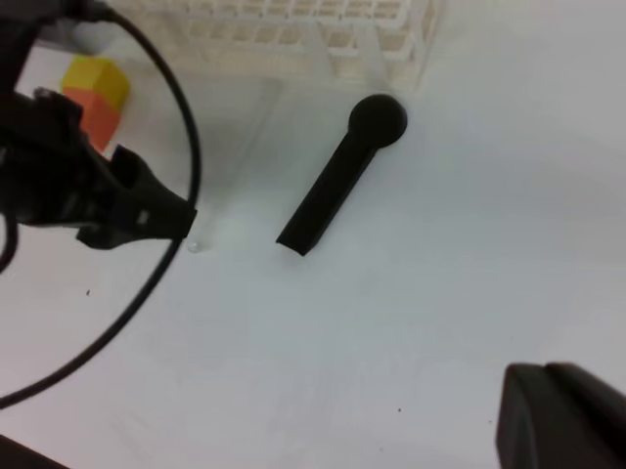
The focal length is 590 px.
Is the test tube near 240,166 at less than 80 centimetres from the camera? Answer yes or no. Yes.
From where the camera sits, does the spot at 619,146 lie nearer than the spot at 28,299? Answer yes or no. Yes.
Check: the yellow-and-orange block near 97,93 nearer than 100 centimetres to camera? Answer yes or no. Yes.
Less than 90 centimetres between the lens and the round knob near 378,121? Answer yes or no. Yes.
